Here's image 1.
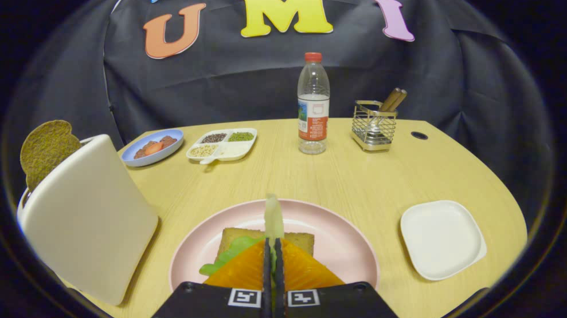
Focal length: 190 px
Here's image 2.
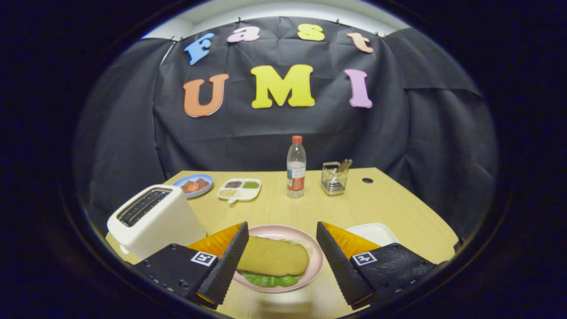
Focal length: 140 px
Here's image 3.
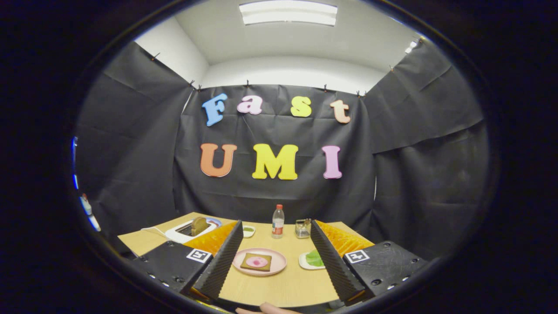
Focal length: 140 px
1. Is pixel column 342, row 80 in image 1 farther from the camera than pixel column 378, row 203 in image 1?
yes
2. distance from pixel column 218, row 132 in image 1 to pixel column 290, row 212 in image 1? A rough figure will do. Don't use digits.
fifteen inches
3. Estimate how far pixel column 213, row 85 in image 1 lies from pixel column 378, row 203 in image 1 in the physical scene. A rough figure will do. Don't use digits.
twenty-eight inches
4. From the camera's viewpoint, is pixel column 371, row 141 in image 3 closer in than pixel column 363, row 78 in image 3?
yes
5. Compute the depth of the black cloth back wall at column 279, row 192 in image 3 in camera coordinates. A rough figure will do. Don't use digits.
forty-two inches
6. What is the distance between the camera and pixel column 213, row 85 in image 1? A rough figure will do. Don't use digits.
twenty-six inches
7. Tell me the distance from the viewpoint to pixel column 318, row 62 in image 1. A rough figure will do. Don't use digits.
twelve inches
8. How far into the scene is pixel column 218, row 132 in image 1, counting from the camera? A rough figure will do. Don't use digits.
twenty inches
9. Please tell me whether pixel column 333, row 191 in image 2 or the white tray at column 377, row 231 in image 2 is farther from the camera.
pixel column 333, row 191 in image 2
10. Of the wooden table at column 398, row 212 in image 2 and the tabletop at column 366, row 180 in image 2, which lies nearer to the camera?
the wooden table
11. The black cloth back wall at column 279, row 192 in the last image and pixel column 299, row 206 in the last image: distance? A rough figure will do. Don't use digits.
eight inches
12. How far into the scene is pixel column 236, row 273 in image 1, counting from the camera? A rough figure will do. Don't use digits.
three inches
